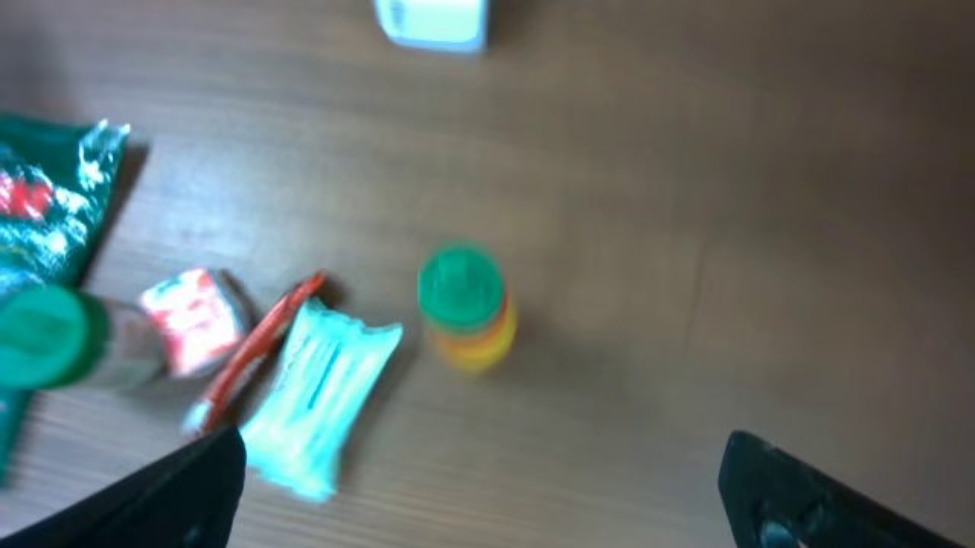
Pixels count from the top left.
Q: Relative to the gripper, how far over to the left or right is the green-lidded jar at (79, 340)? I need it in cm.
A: 24.9 centimetres left
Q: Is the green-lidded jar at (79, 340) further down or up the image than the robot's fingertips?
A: up
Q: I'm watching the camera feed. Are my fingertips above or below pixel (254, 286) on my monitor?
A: below
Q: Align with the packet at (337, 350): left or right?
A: left
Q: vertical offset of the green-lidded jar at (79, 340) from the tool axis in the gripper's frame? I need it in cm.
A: 9.2 centimetres down
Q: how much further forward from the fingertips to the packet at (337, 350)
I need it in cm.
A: 21.7 centimetres
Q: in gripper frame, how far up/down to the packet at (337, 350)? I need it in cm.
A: 12.0 centimetres down
